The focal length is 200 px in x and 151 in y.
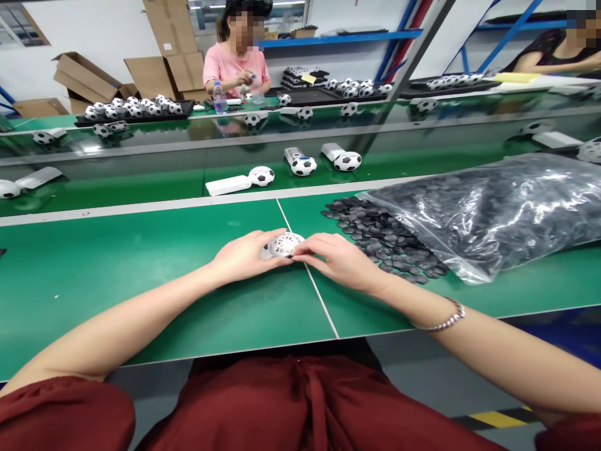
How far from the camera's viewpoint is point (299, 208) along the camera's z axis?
45.3 cm

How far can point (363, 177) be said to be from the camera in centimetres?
58.5

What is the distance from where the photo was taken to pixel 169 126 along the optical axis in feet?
2.78

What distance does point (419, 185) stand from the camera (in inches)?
18.07

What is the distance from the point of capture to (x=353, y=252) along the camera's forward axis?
0.28 meters

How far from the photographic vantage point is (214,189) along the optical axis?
429 mm

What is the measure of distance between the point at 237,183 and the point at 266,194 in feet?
0.27

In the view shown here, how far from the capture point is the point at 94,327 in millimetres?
152

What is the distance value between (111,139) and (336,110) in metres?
0.98

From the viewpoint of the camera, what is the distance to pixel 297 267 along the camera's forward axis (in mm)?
337

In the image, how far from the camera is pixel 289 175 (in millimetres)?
591

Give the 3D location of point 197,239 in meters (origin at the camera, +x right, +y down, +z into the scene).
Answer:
(-0.194, 0.037, 0.339)

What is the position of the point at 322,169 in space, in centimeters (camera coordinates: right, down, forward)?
(6.0, -22.8, 63.4)

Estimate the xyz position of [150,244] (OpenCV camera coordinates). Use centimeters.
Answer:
(-28.0, 4.9, 31.2)
